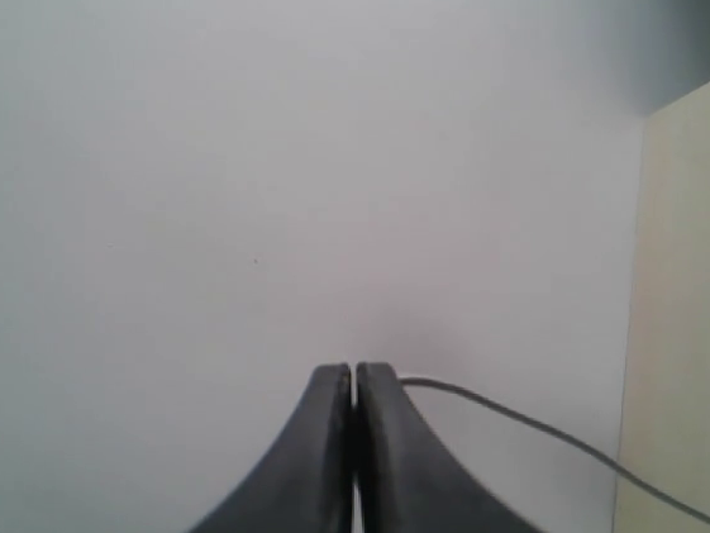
| point-to-point distance the spot at pixel (162, 381)–the spot at pixel (685, 218) (mm) | 748 |
| the spot at pixel (344, 260) range from camera (mm) | 685 |
| depth reading for the spot at pixel (90, 33) (mm) | 608 |
| lens-to-spot at pixel (685, 218) distance (mm) | 901 |
| the spot at pixel (349, 317) distance to camera (mm) | 670 |
| the spot at pixel (610, 233) depth estimate (mm) | 929 |
